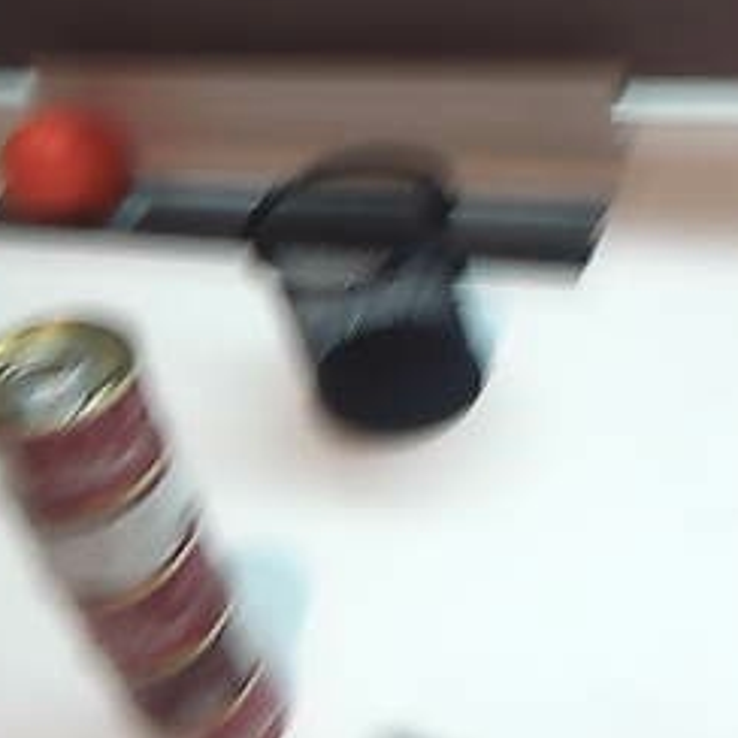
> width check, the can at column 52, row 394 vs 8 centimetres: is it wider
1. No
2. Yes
1.
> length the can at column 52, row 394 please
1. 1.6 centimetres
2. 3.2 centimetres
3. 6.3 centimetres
3.
